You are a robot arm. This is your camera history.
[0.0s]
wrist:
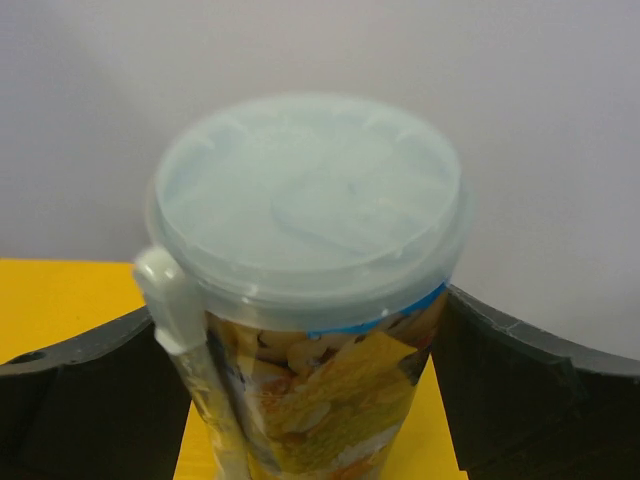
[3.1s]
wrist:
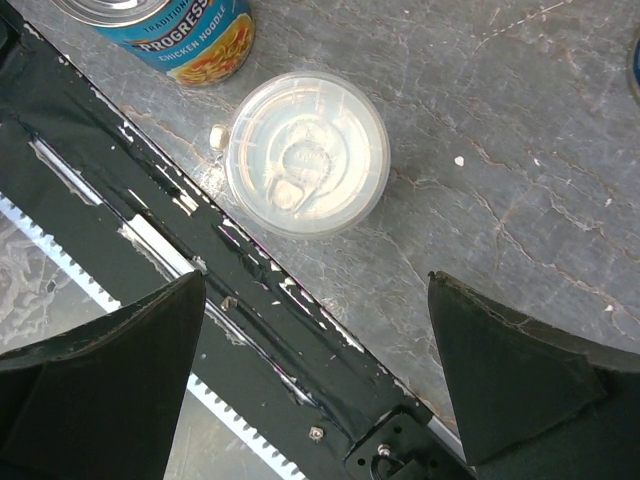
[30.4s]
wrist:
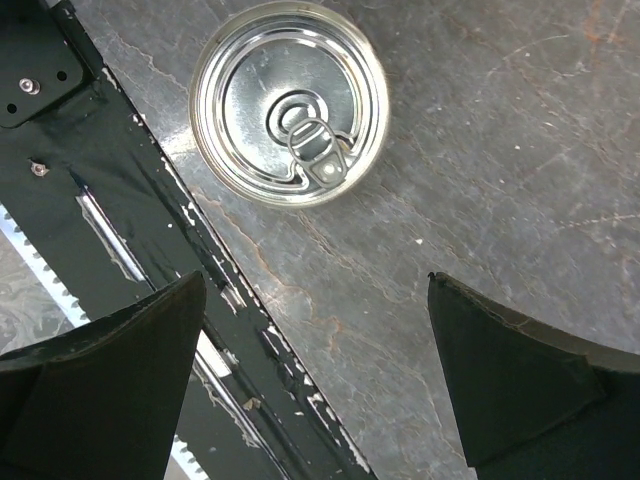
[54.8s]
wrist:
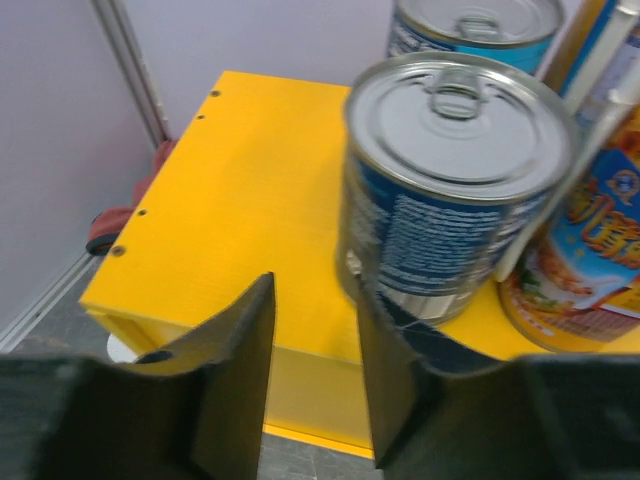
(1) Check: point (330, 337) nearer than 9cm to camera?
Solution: No
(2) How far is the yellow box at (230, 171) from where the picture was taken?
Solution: 28.2cm
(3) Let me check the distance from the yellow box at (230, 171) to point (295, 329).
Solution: 13.0cm
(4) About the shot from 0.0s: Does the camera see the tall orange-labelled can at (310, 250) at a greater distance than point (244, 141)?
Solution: No
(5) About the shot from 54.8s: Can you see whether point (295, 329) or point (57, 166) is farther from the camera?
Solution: Point (57, 166)
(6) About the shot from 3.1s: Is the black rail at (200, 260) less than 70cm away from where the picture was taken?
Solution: Yes
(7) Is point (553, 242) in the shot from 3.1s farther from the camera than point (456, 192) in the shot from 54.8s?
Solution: Yes
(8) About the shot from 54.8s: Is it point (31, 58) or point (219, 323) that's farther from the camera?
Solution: Point (31, 58)
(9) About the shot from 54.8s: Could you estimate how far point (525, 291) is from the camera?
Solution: 19.5cm
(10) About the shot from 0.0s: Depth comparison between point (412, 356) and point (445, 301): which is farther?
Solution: Point (445, 301)
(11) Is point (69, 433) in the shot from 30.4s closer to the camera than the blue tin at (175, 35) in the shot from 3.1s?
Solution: Yes
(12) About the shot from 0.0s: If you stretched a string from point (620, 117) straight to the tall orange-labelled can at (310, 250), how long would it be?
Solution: 25.5cm
